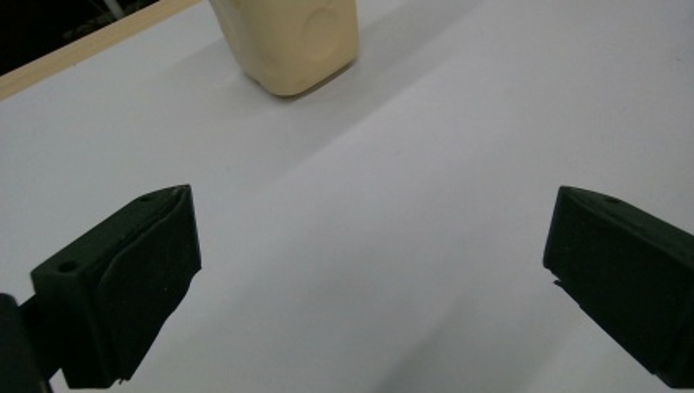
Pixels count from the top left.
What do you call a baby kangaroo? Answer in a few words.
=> A joey
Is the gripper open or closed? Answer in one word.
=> Open
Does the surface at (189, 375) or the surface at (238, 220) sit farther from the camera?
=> the surface at (238, 220)
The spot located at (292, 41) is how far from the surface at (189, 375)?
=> 0.194 metres
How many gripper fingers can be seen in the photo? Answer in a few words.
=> Two
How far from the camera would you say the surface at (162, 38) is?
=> 0.340 metres
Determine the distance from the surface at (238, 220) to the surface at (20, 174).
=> 0.182 metres
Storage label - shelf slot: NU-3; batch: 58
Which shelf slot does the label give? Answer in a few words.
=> NU-3
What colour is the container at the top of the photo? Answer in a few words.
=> Cream or pale yellow
